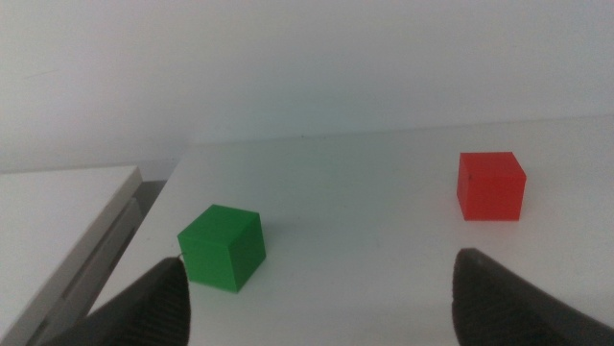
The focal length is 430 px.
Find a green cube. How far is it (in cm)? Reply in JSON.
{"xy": [221, 239], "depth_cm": 36.7}
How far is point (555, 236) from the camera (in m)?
0.413
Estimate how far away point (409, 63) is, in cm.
60.3
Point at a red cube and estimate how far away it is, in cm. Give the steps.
Position in the image: (491, 173)
Endpoints: (491, 153), (491, 219)
Size in the image = 219 - 153 = 66 px
Actual size ≈ 6.8 cm
Depth = focal length · actual size / size in the image = 430 · 6.8 / 66 = 44.3 cm
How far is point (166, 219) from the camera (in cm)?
50.3
